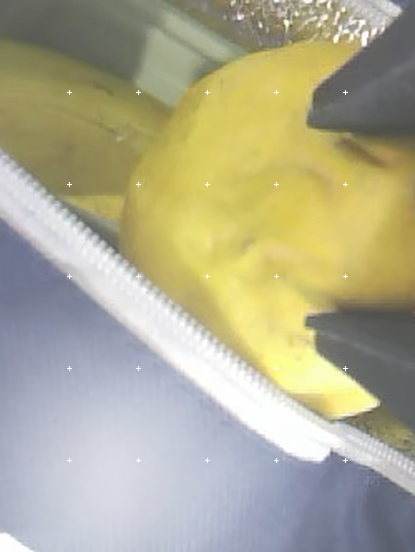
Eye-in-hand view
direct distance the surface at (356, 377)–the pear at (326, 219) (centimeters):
2.2
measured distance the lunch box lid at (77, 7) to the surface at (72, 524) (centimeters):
13.8
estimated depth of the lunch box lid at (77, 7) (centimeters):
22.0
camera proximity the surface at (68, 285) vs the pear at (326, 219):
pear at (326, 219)
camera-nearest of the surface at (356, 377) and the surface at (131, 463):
surface at (356, 377)
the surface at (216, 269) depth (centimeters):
12.4
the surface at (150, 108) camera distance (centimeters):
22.5
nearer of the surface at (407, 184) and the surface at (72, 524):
surface at (407, 184)
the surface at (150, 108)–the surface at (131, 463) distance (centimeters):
11.2
